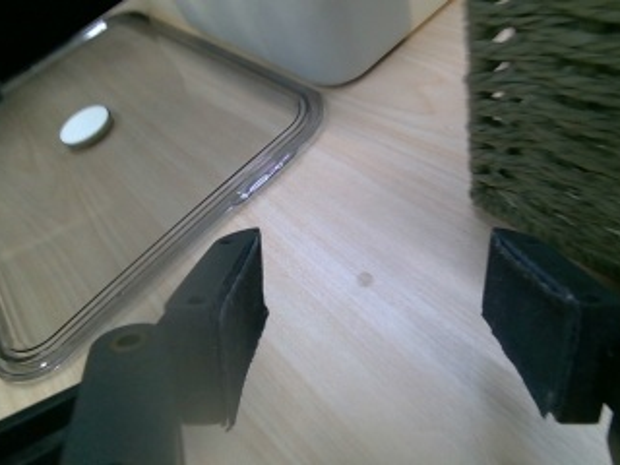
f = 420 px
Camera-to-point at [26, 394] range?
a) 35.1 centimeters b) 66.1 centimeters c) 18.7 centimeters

c) 18.7 centimeters

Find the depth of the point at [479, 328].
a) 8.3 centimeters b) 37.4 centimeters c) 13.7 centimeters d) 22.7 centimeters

c) 13.7 centimeters

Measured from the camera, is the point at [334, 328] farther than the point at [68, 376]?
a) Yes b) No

b) No

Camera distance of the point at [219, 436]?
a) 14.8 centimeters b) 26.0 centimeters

a) 14.8 centimeters

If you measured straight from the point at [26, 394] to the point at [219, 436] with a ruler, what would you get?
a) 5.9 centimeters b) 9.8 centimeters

b) 9.8 centimeters

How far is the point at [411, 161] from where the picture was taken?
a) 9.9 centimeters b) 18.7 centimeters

b) 18.7 centimeters

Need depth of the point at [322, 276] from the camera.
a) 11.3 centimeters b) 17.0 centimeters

b) 17.0 centimeters

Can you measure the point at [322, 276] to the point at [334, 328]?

2.3 centimeters.

